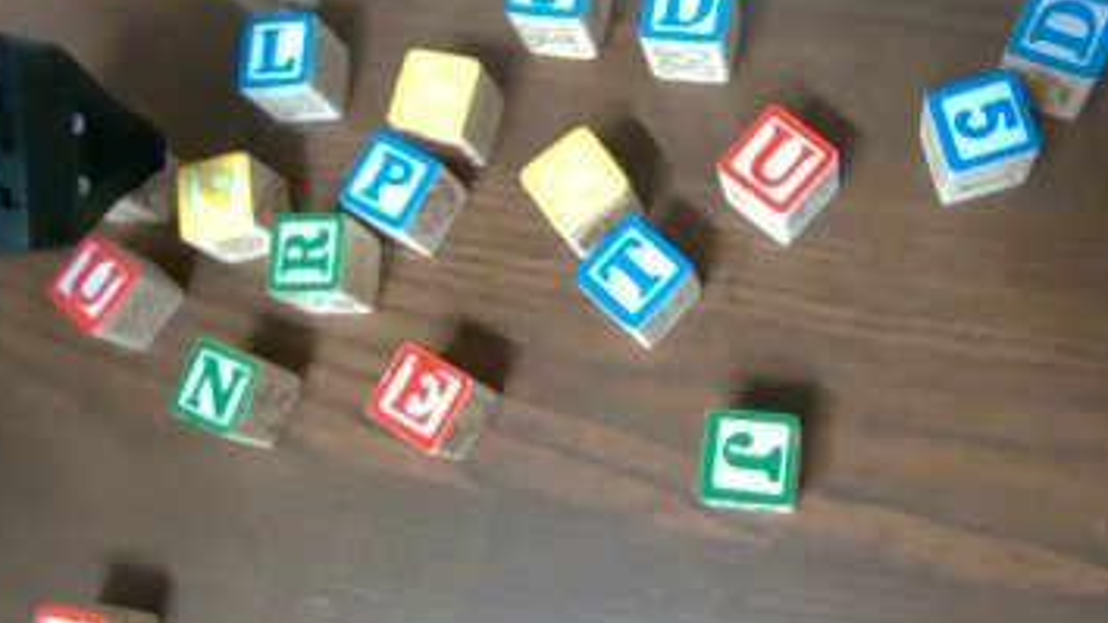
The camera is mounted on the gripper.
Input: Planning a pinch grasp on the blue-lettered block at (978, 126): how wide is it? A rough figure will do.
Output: approximately 4 centimeters
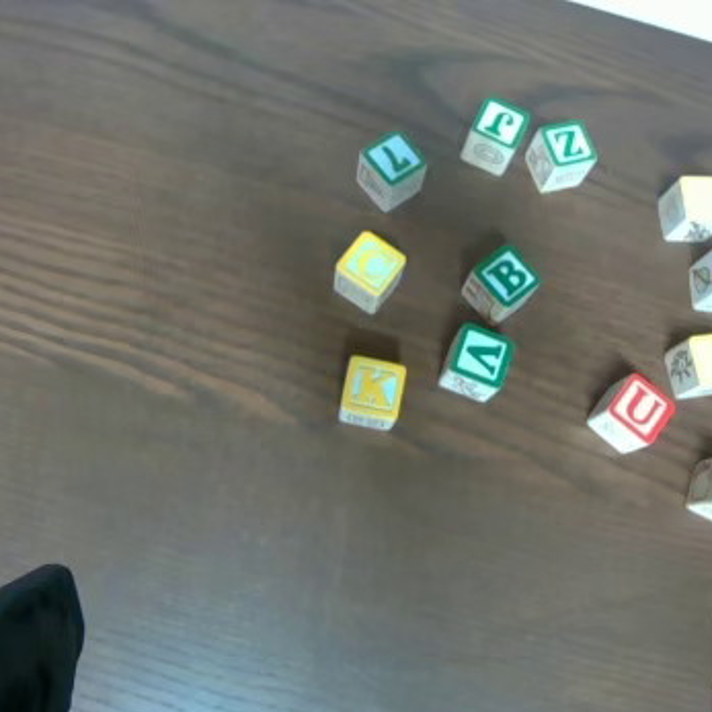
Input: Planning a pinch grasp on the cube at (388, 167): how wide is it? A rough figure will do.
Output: approximately 4 centimeters
